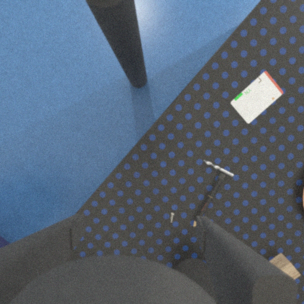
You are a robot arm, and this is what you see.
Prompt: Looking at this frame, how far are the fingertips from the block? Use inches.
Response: 16 in

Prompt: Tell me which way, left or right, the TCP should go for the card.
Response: right

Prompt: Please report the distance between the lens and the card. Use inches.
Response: 17 in

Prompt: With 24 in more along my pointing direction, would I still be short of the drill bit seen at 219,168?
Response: nope

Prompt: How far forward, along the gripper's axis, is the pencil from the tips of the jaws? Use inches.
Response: 11 in

